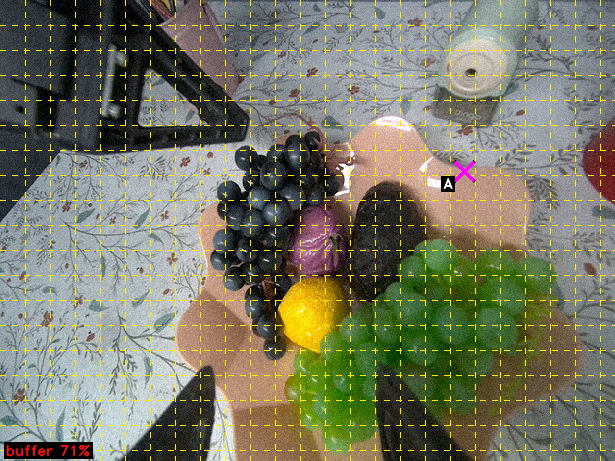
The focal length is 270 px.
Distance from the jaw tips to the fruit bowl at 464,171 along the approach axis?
About 128 mm.
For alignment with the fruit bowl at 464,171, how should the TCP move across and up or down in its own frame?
125 mm to the right, 36 mm up.
